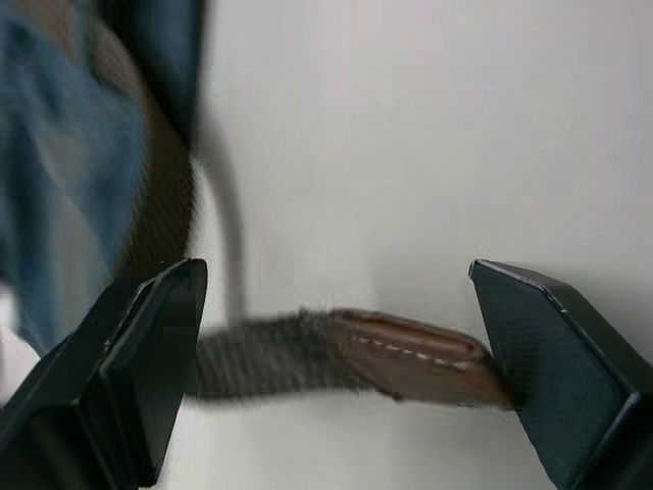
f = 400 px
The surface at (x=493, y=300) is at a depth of 3 inches.
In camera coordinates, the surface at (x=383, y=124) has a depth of 5 inches.
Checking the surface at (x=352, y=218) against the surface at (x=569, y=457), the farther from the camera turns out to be the surface at (x=352, y=218).
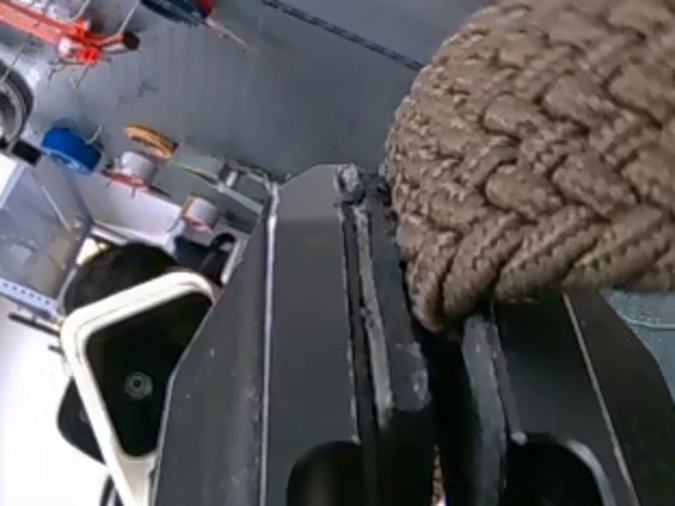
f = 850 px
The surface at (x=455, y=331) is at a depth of 3 inches.
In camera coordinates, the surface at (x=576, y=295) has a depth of 3 inches.
